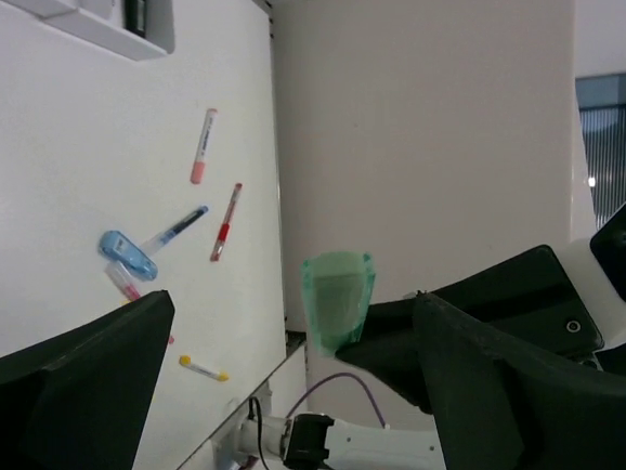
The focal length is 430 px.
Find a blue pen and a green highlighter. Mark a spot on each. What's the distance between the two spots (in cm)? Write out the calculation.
Blue pen: pixel (162, 238), depth ~ 52.4 cm
Green highlighter: pixel (338, 279), depth ~ 15.1 cm
Difference across the image ~ 19.1 cm
Depth difference = 52.4 - 15.1 = 37.3 cm
Straight-line distance = sqrt(difference across the image**2 + depth difference**2) = sqrt(19.1**2 + 37.3**2) = 41.9 cm
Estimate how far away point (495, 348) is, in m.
0.09
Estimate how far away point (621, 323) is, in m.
0.20
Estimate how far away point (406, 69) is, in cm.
83.9
